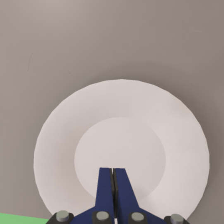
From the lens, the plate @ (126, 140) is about 7.4in away.
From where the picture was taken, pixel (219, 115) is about 7.5in away.
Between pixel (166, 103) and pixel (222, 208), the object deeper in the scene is pixel (222, 208).
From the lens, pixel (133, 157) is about 7.5in away.
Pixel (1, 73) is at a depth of 7.1in.
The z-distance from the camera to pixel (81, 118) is 7.0in.
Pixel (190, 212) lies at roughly 7.3in from the camera.
